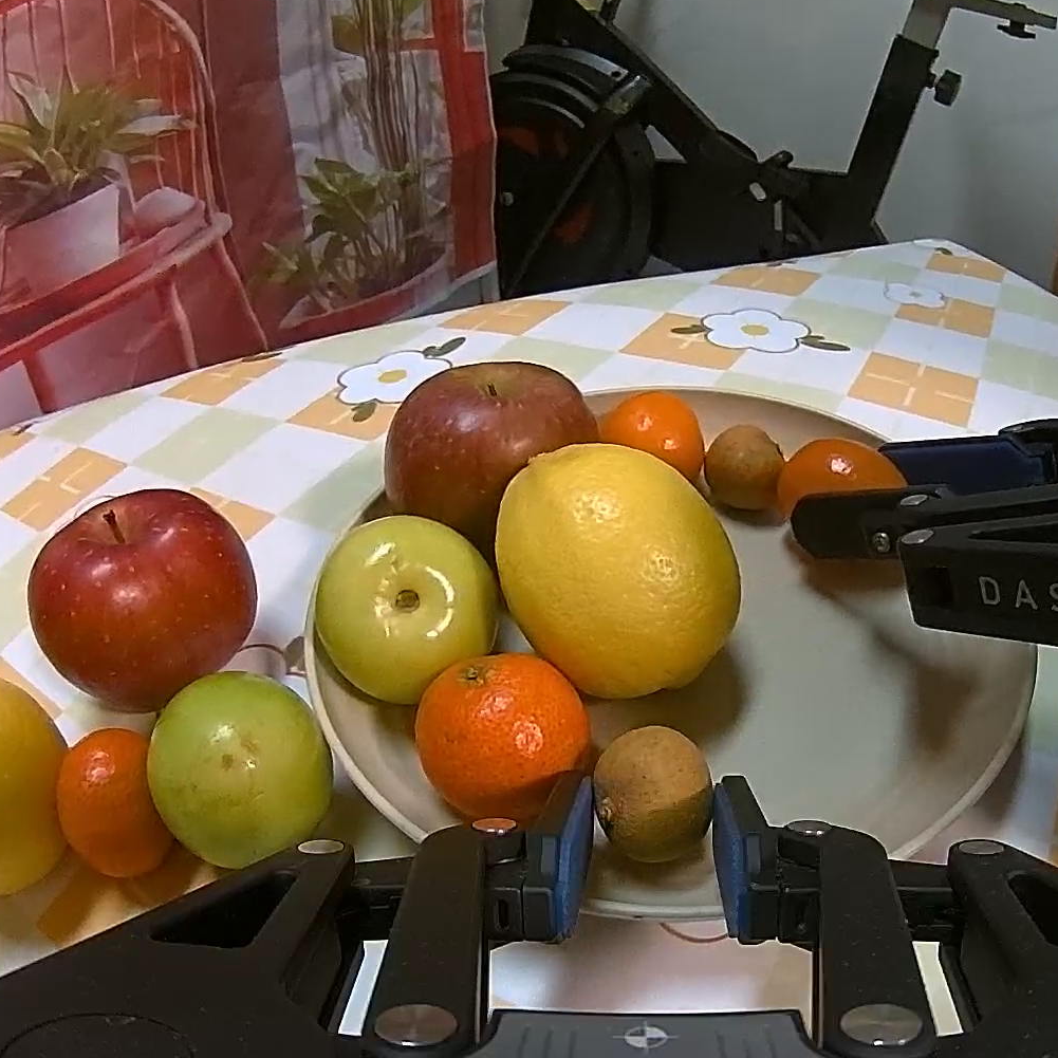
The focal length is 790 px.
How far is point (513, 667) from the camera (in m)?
0.171
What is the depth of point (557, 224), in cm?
124.7
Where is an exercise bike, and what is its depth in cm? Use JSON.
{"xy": [590, 203], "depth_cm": 119.8}
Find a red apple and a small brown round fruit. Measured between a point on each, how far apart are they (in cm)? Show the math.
Red apple: at (144, 594), depth: about 17.4 cm
Small brown round fruit: at (649, 776), depth: about 14.8 cm
Difference across the image: about 13.4 cm
Depth difference = 17.4 - 14.8 = 2.6 cm
Total distance = sqrt(difference across the image^2 + depth difference^2) = sqrt(13.4^2 + 2.6^2) = 13.6 cm
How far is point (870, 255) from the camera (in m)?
0.486
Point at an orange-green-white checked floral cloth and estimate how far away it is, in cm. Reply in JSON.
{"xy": [913, 341], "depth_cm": 37.8}
